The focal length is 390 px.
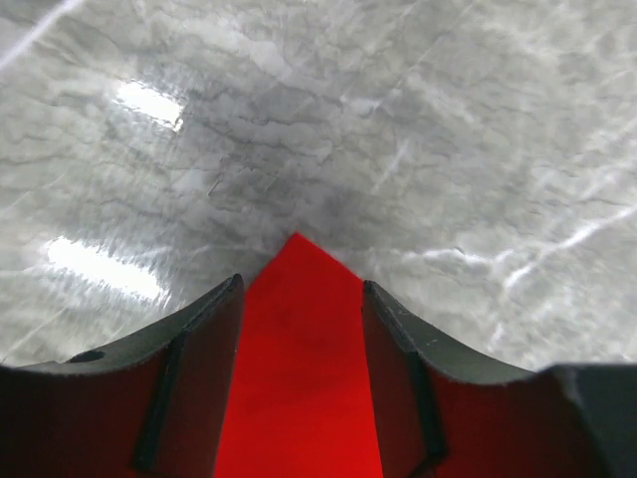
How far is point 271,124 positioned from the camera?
0.156m

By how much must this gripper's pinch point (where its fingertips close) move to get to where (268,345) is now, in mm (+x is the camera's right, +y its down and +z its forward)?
(-17, 30, 32)

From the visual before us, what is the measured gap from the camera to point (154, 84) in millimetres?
143

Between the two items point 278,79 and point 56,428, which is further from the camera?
point 278,79

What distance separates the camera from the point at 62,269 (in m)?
0.152

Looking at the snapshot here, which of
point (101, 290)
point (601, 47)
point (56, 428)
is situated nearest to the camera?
point (56, 428)

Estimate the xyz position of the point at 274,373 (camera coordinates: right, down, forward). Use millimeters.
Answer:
(-21, 63, 186)

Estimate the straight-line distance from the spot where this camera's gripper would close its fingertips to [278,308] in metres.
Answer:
0.033

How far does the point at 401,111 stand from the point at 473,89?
3.6cm

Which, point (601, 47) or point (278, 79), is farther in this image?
point (601, 47)

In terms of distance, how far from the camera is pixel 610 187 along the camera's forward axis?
20.5cm

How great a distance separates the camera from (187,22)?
0.140 m

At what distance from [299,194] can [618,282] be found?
0.197 metres

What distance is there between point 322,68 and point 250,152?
0.146 feet

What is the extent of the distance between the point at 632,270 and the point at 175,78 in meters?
0.261

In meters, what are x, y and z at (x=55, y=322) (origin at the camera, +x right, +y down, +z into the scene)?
(-0.107, 0.033, 0.157)

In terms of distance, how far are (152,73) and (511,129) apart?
157 mm

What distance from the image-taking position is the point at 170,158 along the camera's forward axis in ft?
0.495

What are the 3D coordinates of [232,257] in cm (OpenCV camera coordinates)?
(-3.6, 0.7, 16.7)

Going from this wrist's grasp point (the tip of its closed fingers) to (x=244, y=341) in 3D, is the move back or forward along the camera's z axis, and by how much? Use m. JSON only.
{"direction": "forward", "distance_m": 0.029}

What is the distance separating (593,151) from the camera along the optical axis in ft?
0.644

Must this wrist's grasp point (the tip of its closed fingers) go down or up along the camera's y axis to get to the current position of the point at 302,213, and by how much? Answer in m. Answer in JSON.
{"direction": "up", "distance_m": 0.030}

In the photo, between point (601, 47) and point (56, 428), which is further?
point (601, 47)

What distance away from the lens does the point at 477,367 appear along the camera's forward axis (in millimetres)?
69

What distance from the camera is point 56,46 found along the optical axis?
13.3cm

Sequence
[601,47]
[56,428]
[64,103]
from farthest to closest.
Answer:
[601,47] → [64,103] → [56,428]

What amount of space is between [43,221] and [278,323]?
0.337ft
